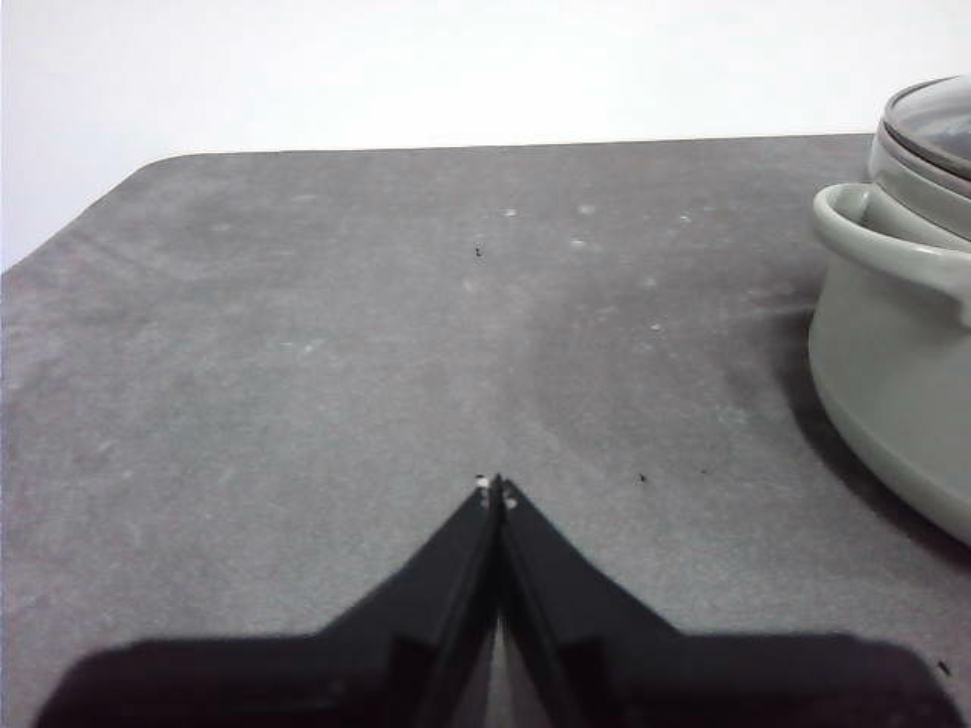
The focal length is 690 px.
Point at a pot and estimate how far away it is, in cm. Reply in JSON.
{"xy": [894, 378], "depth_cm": 25.9}
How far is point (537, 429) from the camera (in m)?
0.343
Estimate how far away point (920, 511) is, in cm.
26.6
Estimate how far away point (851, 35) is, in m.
0.708
